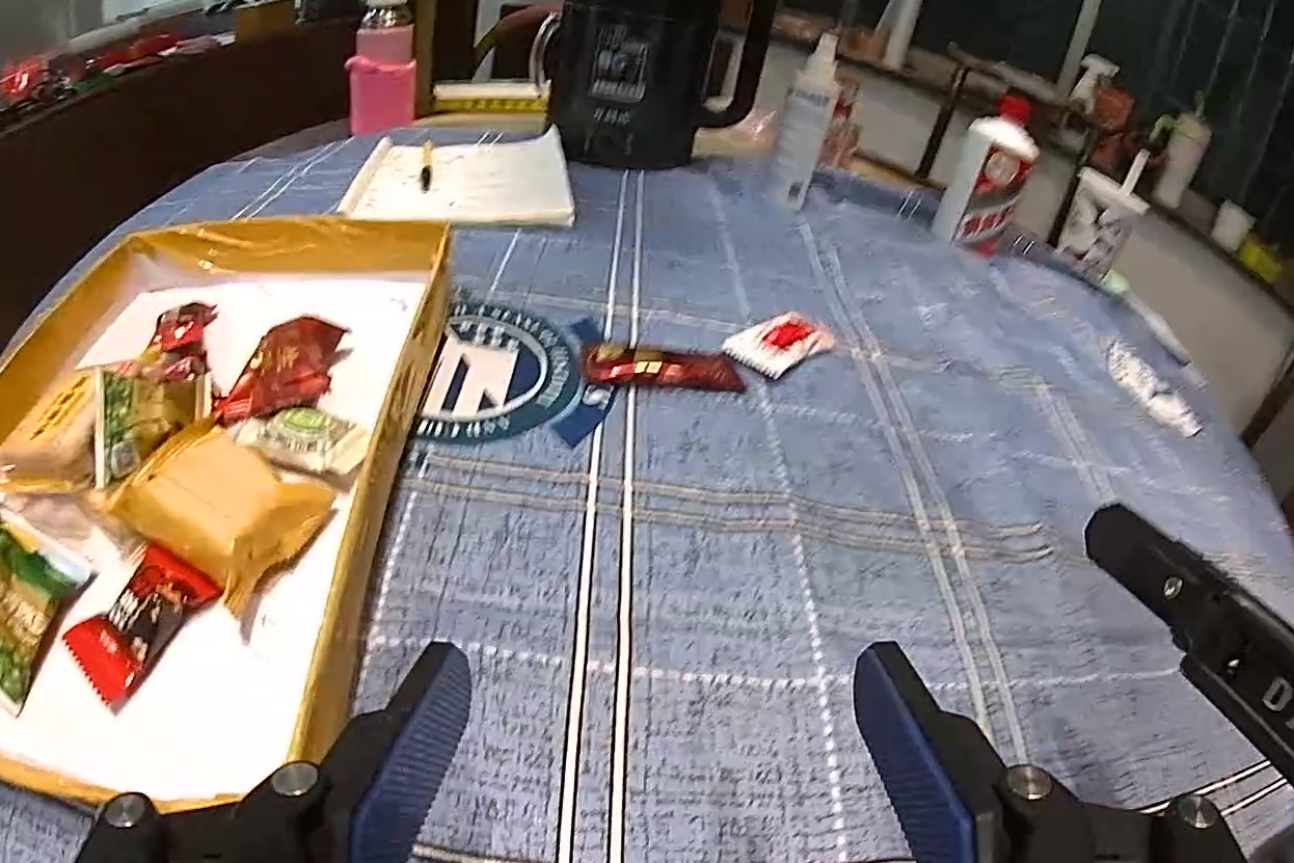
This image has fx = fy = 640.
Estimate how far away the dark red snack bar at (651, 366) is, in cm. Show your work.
Real size ≈ 8.1 cm
Edges: (582, 363), (738, 370)
Apparent size = √((738 - 582)² + (370 - 363)²) = 156 px
Depth = focal length × real size / apparent size = 640 × 8.1 / 156 = 33.2 cm
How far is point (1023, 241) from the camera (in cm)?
58.2
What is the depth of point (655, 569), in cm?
23.4
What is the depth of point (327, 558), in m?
0.205
